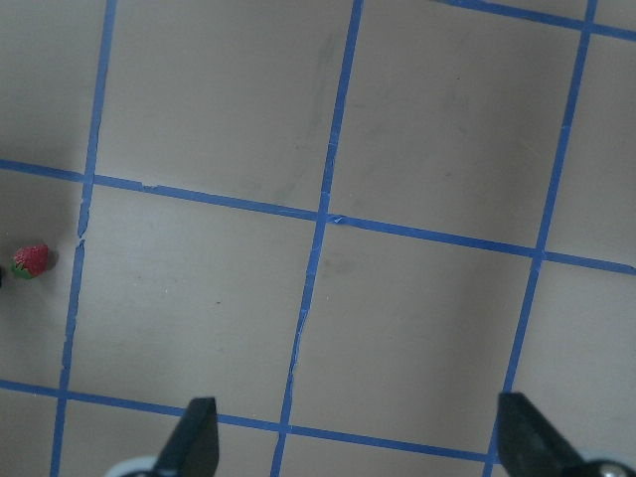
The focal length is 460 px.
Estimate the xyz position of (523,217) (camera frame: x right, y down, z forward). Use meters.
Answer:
(0.217, -0.025, 0.492)

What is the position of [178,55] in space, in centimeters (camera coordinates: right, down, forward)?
(-14.3, -18.7, 46.6)

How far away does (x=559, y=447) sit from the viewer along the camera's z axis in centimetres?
11.2

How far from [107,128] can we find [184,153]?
0.266 feet

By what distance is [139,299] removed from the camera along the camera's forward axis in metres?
0.488

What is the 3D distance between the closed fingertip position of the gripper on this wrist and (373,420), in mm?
379

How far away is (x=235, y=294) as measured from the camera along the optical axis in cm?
49.1

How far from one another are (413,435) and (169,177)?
0.385 meters

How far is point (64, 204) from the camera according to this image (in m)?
0.476

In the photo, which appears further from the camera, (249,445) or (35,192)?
(249,445)

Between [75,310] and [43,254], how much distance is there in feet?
0.216

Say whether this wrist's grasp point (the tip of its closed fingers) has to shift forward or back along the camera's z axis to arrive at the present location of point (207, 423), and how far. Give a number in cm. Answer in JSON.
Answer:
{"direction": "back", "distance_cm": 2.8}

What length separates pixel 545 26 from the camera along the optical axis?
47.4 cm

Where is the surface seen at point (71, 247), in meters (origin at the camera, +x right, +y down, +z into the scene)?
(-0.259, 0.008, 0.480)

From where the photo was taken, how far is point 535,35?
0.474 m

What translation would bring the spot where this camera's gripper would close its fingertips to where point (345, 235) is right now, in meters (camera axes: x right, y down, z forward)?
(0.015, -0.063, 0.328)

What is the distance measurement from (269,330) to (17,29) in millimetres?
398

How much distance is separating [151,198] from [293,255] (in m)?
0.159

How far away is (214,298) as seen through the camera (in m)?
0.491

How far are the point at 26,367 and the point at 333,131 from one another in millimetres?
410

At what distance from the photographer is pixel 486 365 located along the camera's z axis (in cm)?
50.7

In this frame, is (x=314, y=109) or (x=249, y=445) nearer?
(x=314, y=109)

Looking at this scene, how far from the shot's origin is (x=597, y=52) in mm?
477

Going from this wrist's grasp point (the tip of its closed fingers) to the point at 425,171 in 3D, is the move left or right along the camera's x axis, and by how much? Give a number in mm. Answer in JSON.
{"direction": "right", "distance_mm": 100}
